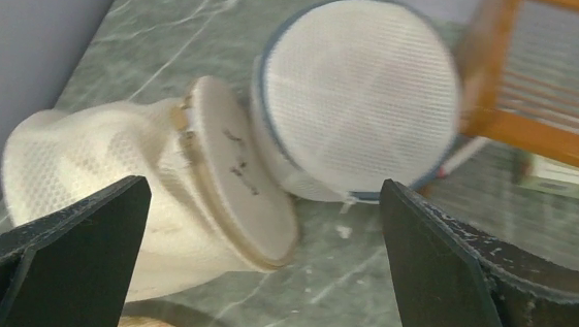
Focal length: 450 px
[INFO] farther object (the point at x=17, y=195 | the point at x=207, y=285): point at x=207, y=285
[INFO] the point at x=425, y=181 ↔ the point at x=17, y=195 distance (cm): 27.1
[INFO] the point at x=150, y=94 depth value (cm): 46.8
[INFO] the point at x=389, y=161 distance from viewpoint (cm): 32.6
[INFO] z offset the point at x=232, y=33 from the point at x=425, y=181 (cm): 17.4
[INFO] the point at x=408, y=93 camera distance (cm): 34.8
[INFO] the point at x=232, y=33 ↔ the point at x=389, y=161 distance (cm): 26.4
